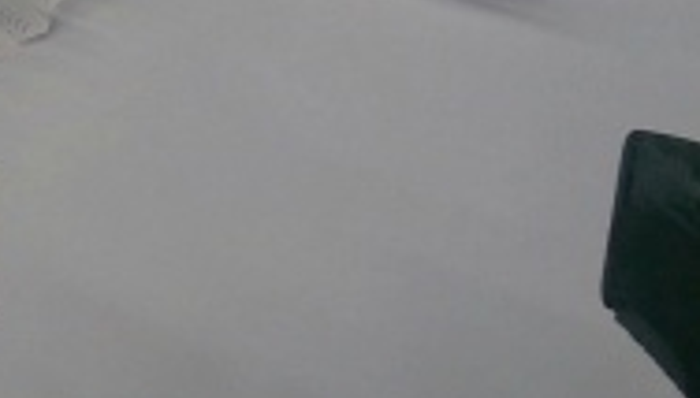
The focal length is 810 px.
The camera is separated from the point at [243, 98] by 214 mm.
The distance between the camera and the point at [459, 236] comes out to 187 mm.
The distance from the point at [243, 98] to the point at [228, 332] is 71 mm.
Measured in 3D, the distance from the point at [482, 195] to the point at [106, 217] is 88 mm.
